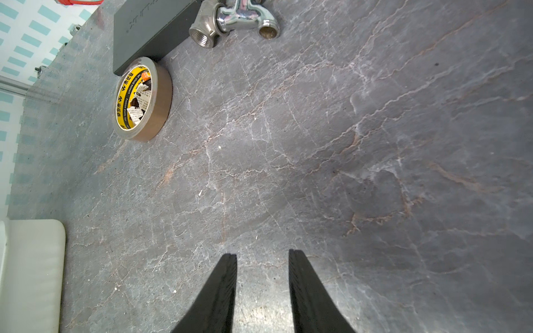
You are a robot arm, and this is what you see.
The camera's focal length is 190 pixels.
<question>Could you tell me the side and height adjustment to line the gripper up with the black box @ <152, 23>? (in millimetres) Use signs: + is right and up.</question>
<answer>[-140, 127]</answer>
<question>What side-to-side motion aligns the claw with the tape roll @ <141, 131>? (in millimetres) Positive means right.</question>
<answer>-148</answer>
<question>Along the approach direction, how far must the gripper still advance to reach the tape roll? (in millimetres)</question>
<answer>153</answer>
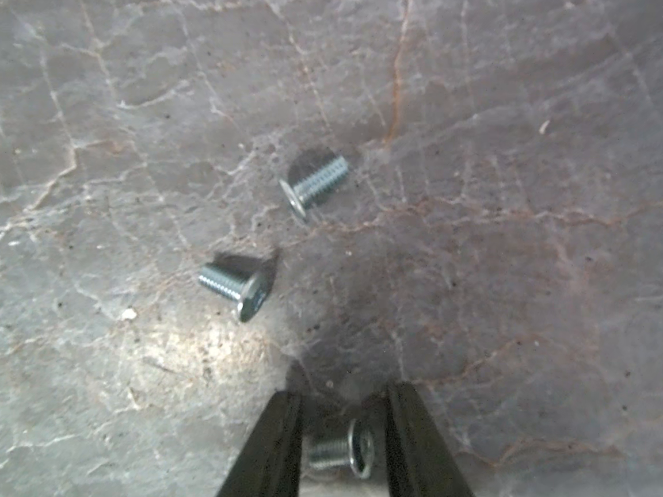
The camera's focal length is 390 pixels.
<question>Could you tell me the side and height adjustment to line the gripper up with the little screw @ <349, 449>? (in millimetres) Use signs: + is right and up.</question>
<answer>[1, -9]</answer>
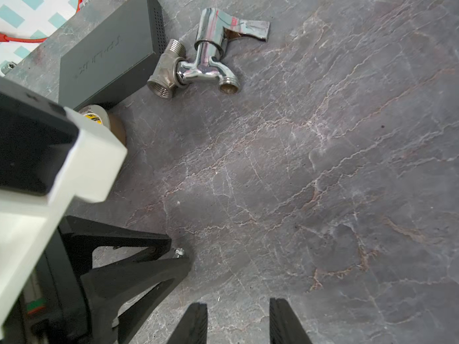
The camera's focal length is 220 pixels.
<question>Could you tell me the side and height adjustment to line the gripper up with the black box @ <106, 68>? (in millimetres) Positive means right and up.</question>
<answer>[-158, 92]</answer>
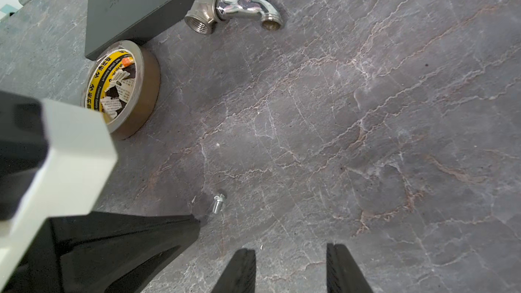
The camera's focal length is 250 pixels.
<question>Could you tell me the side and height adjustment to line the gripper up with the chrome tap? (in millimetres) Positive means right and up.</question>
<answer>[-72, 75]</answer>
